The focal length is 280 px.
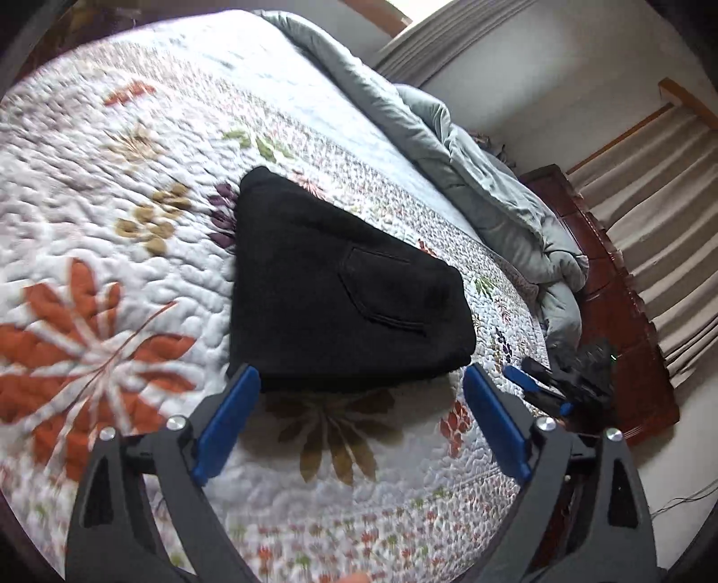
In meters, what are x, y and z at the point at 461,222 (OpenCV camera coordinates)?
(0.323, -0.234, 0.833)

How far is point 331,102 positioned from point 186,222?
714mm

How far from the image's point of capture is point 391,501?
0.200 metres

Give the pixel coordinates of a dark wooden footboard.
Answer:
(628, 323)

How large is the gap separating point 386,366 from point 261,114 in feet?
1.437

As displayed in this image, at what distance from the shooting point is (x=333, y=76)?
829 mm

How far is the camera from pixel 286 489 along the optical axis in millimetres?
149

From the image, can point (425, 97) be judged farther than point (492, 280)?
Yes

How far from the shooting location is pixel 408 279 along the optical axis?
297 mm

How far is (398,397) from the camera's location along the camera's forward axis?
0.269m

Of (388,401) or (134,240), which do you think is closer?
(134,240)

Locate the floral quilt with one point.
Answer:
[112,224]

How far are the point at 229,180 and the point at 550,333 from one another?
1059 mm

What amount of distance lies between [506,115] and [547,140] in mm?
442

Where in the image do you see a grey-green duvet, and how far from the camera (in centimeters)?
[471, 180], 85.5 centimeters

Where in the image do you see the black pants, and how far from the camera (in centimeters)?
(341, 292), 22.4 centimeters

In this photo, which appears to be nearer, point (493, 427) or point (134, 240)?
point (493, 427)

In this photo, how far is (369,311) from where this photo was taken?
23.7 cm

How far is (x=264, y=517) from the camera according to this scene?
0.419 feet

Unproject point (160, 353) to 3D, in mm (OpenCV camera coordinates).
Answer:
(-124, 36, 134)

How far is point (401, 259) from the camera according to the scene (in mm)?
305
